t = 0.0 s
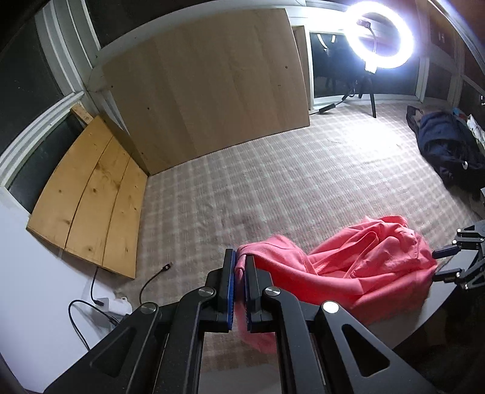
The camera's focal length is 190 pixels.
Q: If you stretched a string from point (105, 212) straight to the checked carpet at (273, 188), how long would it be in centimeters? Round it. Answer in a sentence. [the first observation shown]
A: The vector from point (105, 212) to the checked carpet at (273, 188) has a length of 38 centimetres.
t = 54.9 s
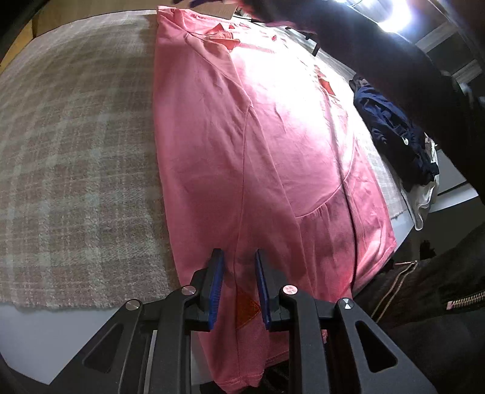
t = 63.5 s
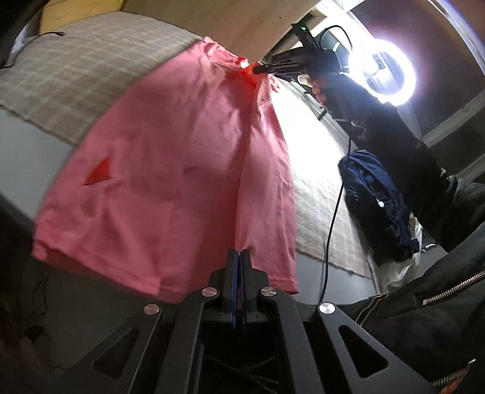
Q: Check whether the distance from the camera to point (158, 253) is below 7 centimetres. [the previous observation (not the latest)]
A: No.
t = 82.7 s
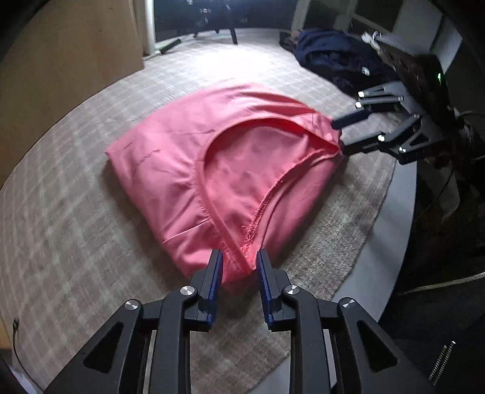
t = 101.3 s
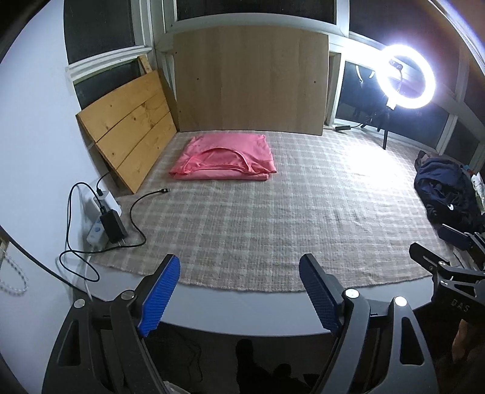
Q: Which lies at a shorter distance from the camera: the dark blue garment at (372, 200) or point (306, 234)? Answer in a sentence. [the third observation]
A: Between the dark blue garment at (372, 200) and point (306, 234), the lens is nearest to point (306, 234).
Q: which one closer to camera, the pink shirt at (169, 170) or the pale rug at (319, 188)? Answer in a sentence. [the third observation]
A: Comparing the pink shirt at (169, 170) and the pale rug at (319, 188), the smaller distance from the camera belongs to the pink shirt.
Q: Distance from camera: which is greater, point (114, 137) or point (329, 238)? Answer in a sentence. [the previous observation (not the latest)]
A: Between point (114, 137) and point (329, 238), the greater distance from the camera belongs to point (114, 137).
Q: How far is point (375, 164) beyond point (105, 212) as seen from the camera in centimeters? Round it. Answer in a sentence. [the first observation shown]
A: With point (105, 212) set to zero depth, point (375, 164) sits at 5 centimetres.
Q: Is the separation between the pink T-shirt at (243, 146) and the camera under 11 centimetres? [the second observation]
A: No.
